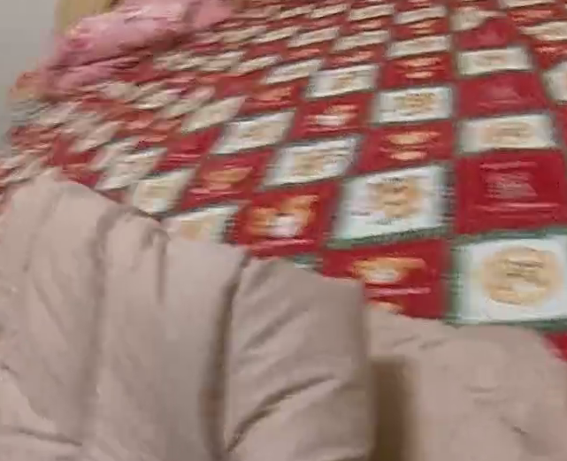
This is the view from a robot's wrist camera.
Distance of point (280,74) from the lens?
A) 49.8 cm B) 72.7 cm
B
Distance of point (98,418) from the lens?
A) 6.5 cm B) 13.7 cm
B
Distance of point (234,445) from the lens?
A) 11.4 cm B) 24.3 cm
A
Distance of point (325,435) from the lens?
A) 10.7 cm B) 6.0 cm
A
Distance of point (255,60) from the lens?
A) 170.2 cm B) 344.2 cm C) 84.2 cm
C
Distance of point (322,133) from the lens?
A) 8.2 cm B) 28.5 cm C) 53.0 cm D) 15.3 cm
C
